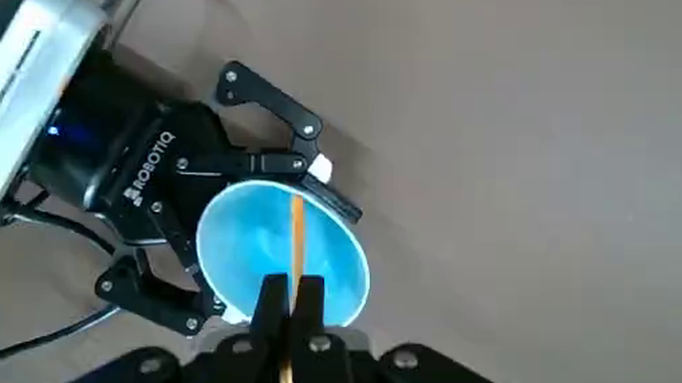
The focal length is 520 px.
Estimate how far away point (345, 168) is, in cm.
32.0
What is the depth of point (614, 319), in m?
0.309
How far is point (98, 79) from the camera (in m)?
0.242
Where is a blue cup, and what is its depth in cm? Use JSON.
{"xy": [245, 224], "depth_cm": 27.3}
